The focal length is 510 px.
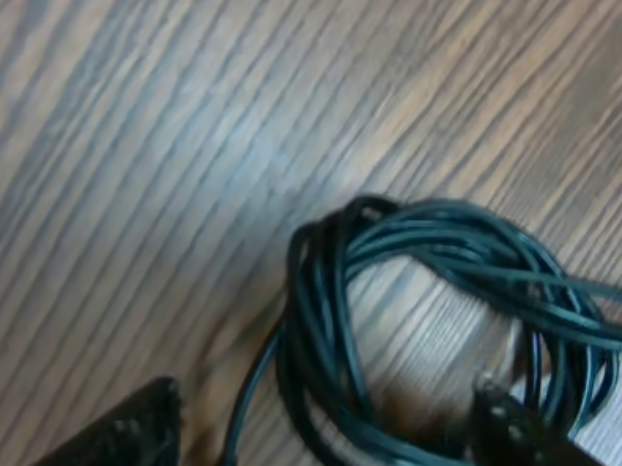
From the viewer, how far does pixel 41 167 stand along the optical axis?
171mm

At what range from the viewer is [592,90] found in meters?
0.189

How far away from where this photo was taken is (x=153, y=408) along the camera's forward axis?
82mm

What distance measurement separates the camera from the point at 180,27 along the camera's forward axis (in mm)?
176

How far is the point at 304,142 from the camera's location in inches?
7.06

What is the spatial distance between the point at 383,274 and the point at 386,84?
0.224 feet

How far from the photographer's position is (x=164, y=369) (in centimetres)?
17.4

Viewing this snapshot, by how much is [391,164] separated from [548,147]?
0.201 ft

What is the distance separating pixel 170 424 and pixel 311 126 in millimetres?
115

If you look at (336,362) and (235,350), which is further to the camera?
(235,350)

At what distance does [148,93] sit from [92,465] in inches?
5.40

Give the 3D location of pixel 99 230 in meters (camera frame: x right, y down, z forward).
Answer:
(-0.070, -0.001, 0.173)

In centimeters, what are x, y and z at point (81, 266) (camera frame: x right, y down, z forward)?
(-7.6, 1.1, 17.2)

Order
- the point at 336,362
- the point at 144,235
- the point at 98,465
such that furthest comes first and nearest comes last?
the point at 144,235, the point at 336,362, the point at 98,465

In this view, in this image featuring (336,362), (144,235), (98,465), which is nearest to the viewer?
(98,465)

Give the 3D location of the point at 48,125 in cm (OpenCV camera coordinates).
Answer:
(-8.7, -3.6, 17.2)

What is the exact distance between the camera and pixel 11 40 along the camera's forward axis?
17.1 centimetres

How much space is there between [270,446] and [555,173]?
0.468 ft

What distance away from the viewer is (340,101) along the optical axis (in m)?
0.181

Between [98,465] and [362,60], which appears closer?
[98,465]

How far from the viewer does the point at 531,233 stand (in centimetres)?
18.6

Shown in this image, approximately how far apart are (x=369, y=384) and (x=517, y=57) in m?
0.132
